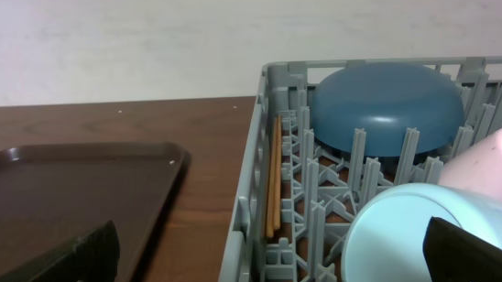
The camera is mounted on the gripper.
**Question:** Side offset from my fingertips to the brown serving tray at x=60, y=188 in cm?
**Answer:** left 27.5

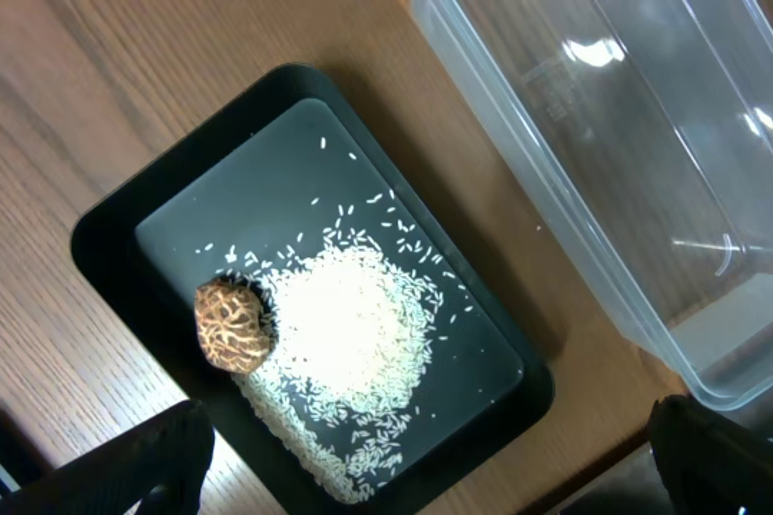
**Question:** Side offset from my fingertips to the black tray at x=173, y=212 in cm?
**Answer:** left 17.5

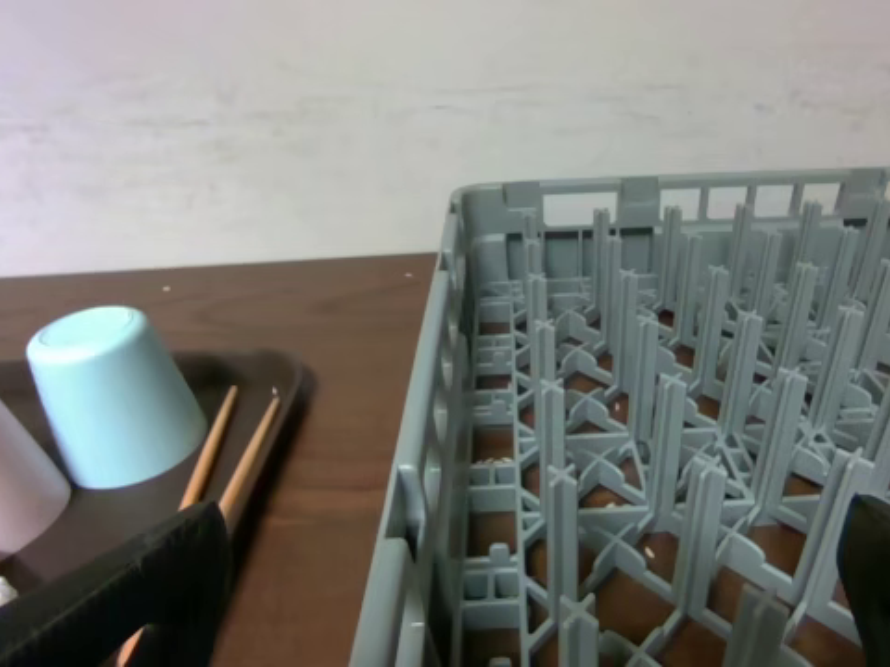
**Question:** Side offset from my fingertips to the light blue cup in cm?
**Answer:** left 22.0

